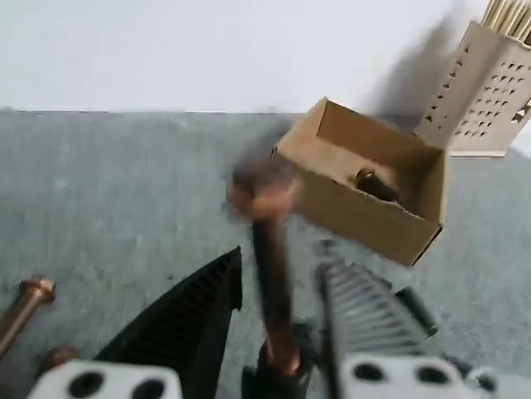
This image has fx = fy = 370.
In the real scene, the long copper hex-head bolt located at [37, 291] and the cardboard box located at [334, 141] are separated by 34.6 cm, point to point.
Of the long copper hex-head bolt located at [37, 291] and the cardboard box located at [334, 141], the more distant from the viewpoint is the cardboard box.
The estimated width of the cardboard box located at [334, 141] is 15.1 cm.
